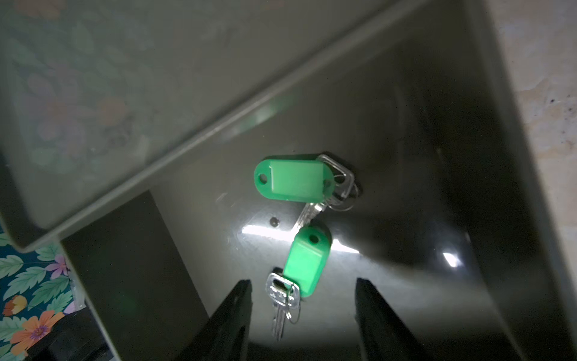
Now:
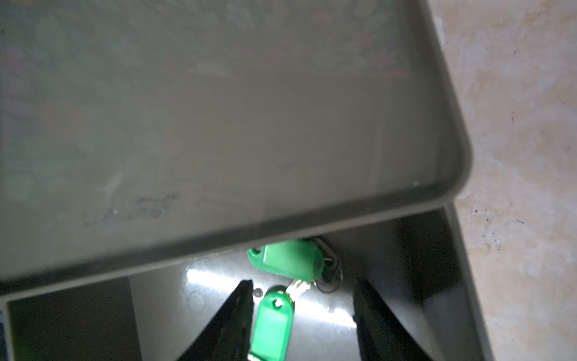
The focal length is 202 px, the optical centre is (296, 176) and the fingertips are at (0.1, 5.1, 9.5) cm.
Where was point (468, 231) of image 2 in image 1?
[538, 130]
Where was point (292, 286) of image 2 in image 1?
[307, 210]
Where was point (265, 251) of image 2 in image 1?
[271, 179]
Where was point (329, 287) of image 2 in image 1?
[343, 206]
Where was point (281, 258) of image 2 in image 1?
[289, 183]
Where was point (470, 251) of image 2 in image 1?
[540, 155]
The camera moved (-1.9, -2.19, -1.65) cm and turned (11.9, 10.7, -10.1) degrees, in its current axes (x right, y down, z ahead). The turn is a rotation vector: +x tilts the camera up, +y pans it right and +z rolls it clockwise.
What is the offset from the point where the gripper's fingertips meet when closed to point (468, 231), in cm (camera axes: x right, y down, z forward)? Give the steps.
Match in image 1: (538, 130)
Lens distortion: small, but non-square pixels can throw off triangulation
Estimated depth ≈ 24.3 cm
Right of the camera ≈ 20.6 cm
Down from the camera ≈ 6.2 cm
From the fingertips = (right, down, depth) - fingertips = (20.6, 6.2, 24.3) - (0.1, 5.1, 9.5) = (20.5, 1.1, 14.8) cm
Is that point where the fingertips would close? no
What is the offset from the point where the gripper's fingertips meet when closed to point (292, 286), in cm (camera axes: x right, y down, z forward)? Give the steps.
Match in image 1: (307, 210)
Lens distortion: small
Without the rotation = (307, 210) rotated by (-11.9, -10.7, 10.1) degrees = (258, 254)
Parallax in x = 258 - 292 = -34 px
Pixels from centre = 258 - 296 = -38 px
Depth = (focal length · move right - pixels from centre · move ahead) / parallax = (202 · (-1.9) - (-38) · (-1.65)) / (-34) = (-383.8 - 62.7) / (-34) = -446.5 / (-34) = 13.1 cm
Right of the camera ≈ -0.3 cm
Down from the camera ≈ 6.7 cm
From the fingertips = (right, down, depth) - fingertips = (-0.3, 6.7, 13.1) - (0.1, 5.1, 9.5) = (-0.4, 1.6, 3.6) cm
Is that point where the fingertips would close? no
